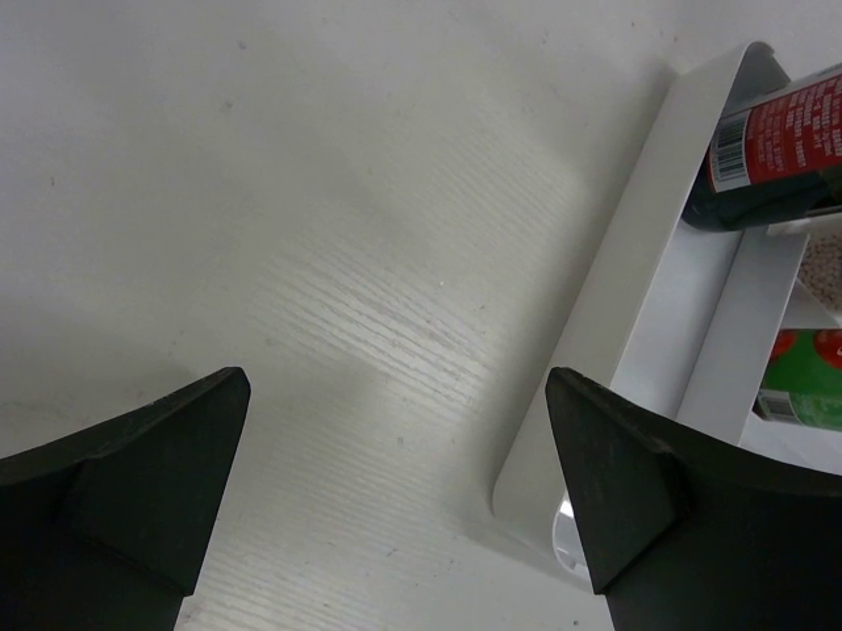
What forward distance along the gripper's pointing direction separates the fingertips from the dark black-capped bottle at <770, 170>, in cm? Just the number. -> 11.8
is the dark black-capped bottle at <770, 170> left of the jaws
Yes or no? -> No
